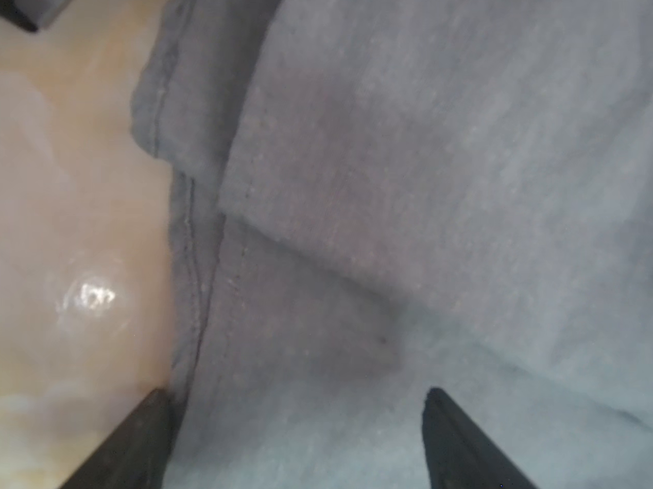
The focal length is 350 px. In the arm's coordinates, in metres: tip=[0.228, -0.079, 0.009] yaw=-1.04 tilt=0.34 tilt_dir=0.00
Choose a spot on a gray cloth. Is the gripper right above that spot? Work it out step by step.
Gray cloth: pixel (308, 364)
Where the gripper would land: (289, 406)
Gap right in the picture ≈ 0.006 m
Gap up in the picture ≈ 0.010 m
Picture right, in the arm's axes = (cos(yaw), sin(yaw)) = (cos(-1.04), sin(-1.04)) = (0.506, -0.862)
Picture up, in the arm's axes = (-sin(yaw), cos(yaw)) = (0.862, 0.506)
Move = gap right × picture right + gap up × picture up = 0.006 × (0.506, -0.862) + 0.010 × (0.862, 0.506) = (0.012, 0.000) m
New position = tip + move = (0.228, -0.079) + (0.012, 0.000) = (0.240, -0.079) m
Distance to move = √(0.012² + 0.000²) = 0.012 m
Lined up (within 0.02 m)? 0.012 < 0.02, so yes
